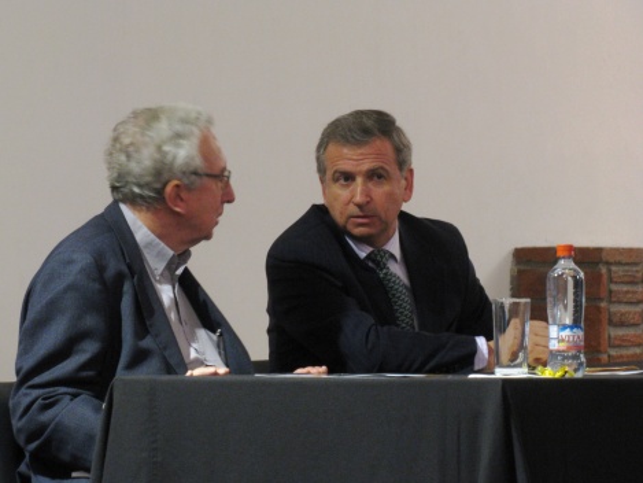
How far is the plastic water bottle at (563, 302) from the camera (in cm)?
479.7
